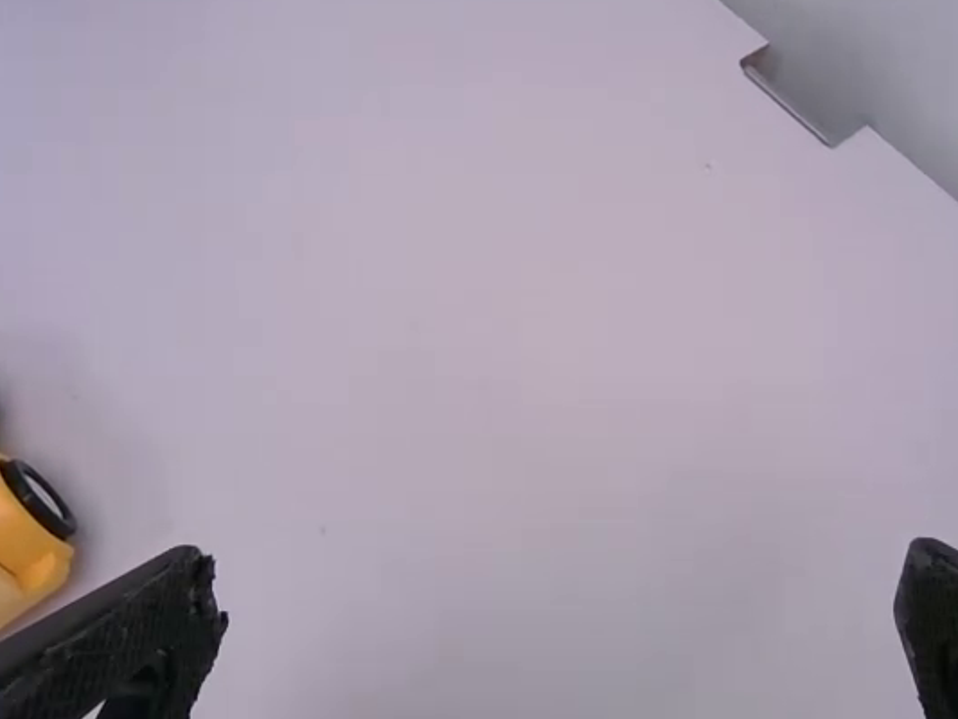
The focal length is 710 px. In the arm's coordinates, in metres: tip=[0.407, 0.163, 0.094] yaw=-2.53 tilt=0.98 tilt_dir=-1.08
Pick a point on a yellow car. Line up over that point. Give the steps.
Yellow car: at (24, 525)
Spot straight below the gripper: (483, 662)
Gap right in the image ≈ -0.125 m
Gap up in the image ≈ 0.030 m
Image right, in the arm's axes = (cos(yaw), sin(yaw)) = (cos(-2.53), sin(-2.53)) = (-0.819, -0.574)
Image up, in the arm's axes = (-sin(yaw), cos(yaw)) = (0.574, -0.819)
Move = gap right × image right + gap up × image up = -0.125 × (-0.819, -0.574) + 0.030 × (0.574, -0.819) = (0.120, 0.047) m
Goal = tip + move = (0.407, 0.163) + (0.120, 0.047) = (0.527, 0.210) m
Length of the move = √(0.120² + 0.047²) = 0.129 m
Already lined up (within 0.02 m)? 0.129 ≥ 0.02, so no
